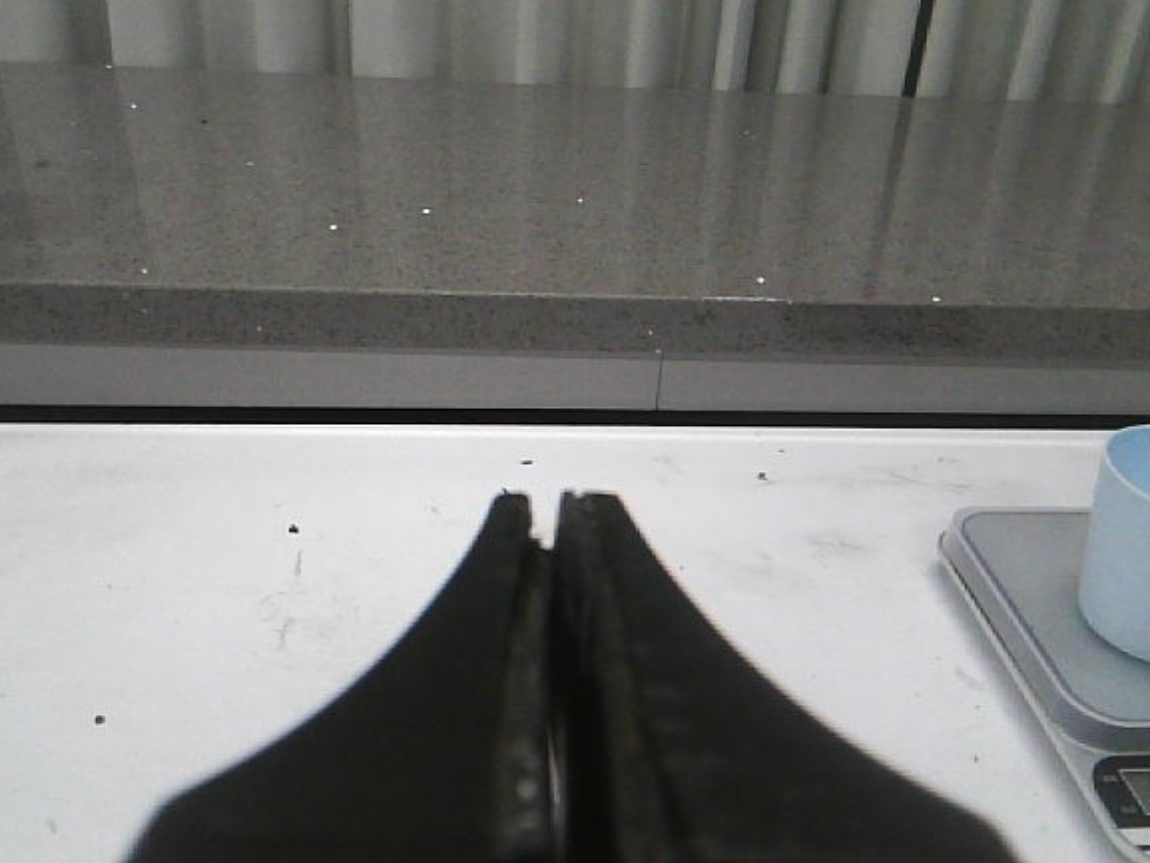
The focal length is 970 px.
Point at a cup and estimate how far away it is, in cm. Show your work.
Location: (1139, 584)
Edges: (1138, 427), (1138, 656)
Span in the image = 656 - 427 = 229 px
Actual span ≈ 9.9 cm
Distance from the camera = focal length · actual span / span in the image = 970 · 9.9 / 229 = 41.9 cm
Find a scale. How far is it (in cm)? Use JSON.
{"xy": [1115, 712], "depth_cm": 39.9}
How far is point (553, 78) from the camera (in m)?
1.171
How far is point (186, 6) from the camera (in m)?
1.142
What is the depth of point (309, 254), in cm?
66.0
